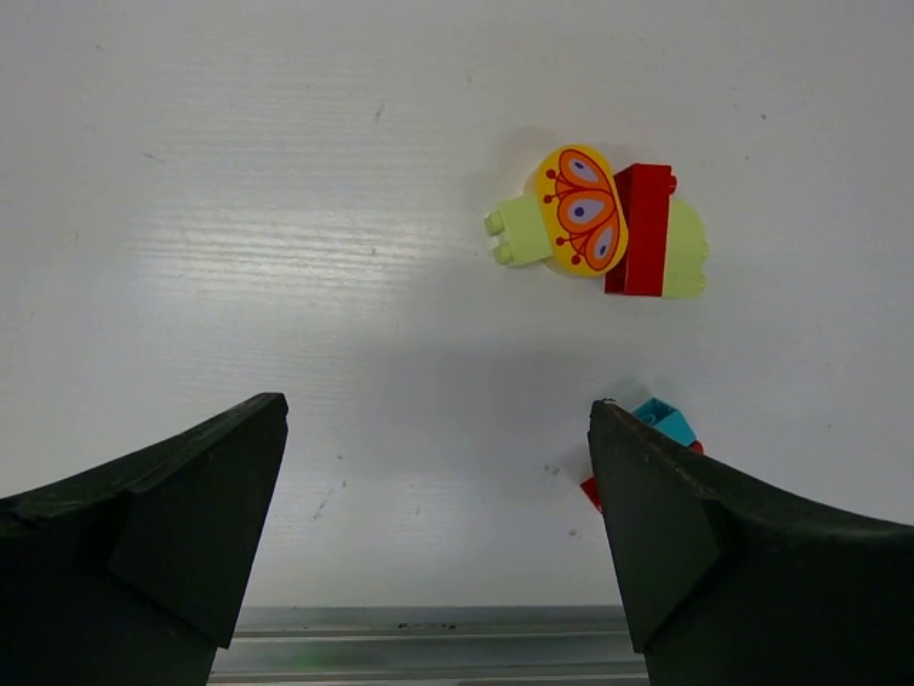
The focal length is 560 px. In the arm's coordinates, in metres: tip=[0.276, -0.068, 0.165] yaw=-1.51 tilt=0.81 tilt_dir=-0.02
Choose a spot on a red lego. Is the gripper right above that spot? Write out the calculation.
Red lego: pixel (646, 186)
Going straight down, the gripper lands at: (423, 356)
Offset right in the image ~ 0.106 m
Offset up in the image ~ 0.086 m
Image right, in the arm's axes = (cos(yaw), sin(yaw)) = (cos(-1.51), sin(-1.51)) = (0.061, -0.998)
Image up, in the arm's axes = (-sin(yaw), cos(yaw)) = (0.998, 0.061)
Move = offset right * image right + offset up * image up = 0.106 * (0.061, -0.998) + 0.086 * (0.998, 0.061) = (0.092, -0.101) m
Target = tip + move = (0.276, -0.068) + (0.092, -0.101) = (0.368, -0.169) m
Length of the move = sqrt(0.092**2 + (-0.101)**2) = 0.137 m
Lined up (within 0.02 m)? 0.137 >= 0.02, so no
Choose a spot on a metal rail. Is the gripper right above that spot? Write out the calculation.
Metal rail: pixel (509, 646)
Going straight down, the gripper lands at: (423, 356)
Offset right in the image ~ 0.053 m
Offset up in the image ~ -0.174 m
Image right, in the arm's axes = (cos(yaw), sin(yaw)) = (cos(-1.51), sin(-1.51)) = (0.061, -0.998)
Image up, in the arm's axes = (-sin(yaw), cos(yaw)) = (0.998, 0.061)
Move = offset right * image right + offset up * image up = 0.053 * (0.061, -0.998) + (-0.174) * (0.998, 0.061) = (-0.170, -0.064) m
Target = tip + move = (0.276, -0.068) + (-0.170, -0.064) = (0.106, -0.132) m
Length of the move = sqrt((-0.170)**2 + (-0.064)**2) = 0.182 m
Lined up (within 0.02 m)? 0.182 >= 0.02, so no
